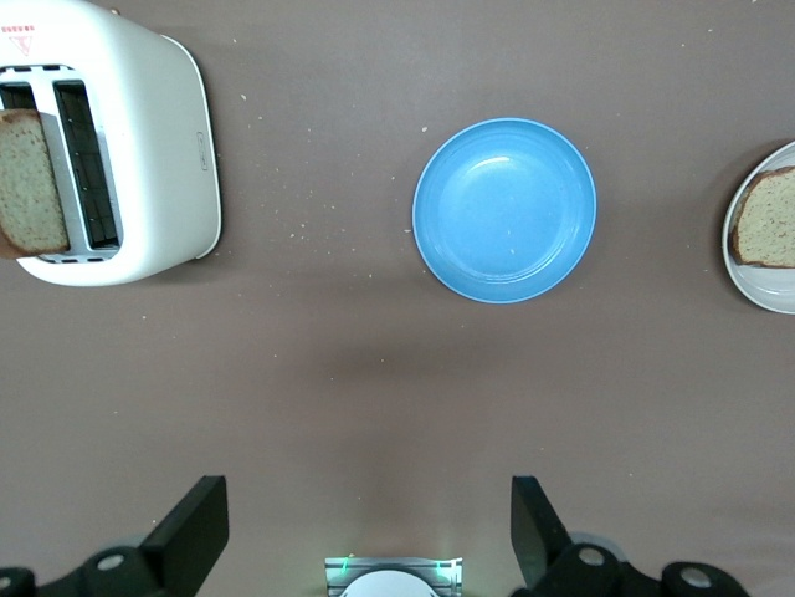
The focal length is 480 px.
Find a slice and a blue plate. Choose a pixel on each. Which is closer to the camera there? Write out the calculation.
Slice: at (31, 214), depth ≈ 36.2 cm
Blue plate: at (506, 193), depth ≈ 53.0 cm
Comparison: 36.2 < 53.0
Closer to the camera: slice
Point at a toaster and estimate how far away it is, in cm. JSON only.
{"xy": [114, 87], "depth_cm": 36.4}
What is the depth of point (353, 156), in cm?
52.8
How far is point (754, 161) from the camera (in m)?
0.522
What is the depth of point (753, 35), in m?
0.487
